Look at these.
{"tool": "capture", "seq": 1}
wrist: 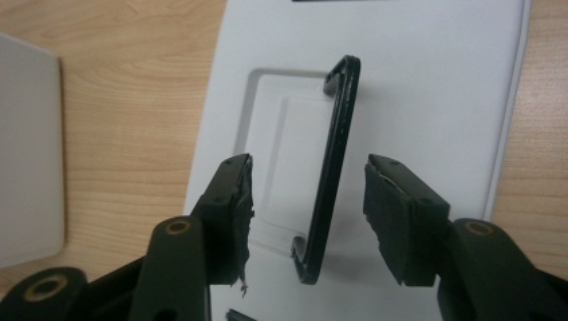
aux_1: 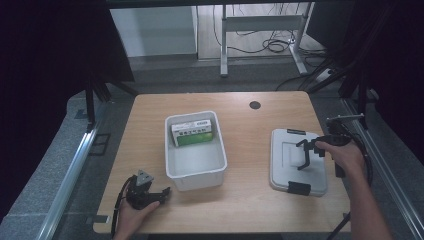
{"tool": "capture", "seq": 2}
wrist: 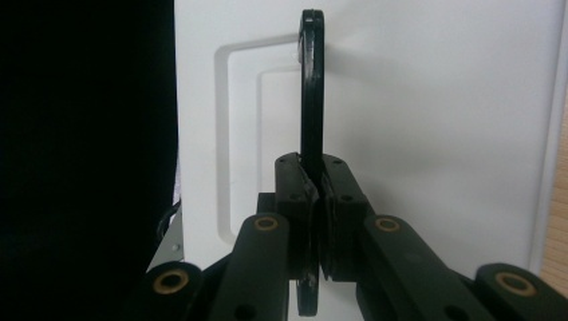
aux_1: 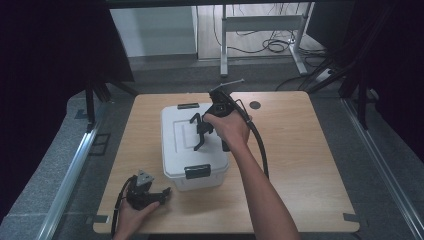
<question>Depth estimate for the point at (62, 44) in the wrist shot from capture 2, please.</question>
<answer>Somewhere near 57.9 centimeters.</answer>
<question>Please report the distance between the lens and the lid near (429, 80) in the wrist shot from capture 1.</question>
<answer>Approximately 15.9 centimeters.</answer>
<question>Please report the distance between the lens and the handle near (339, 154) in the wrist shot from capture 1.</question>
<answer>12.5 centimeters, roughly.</answer>
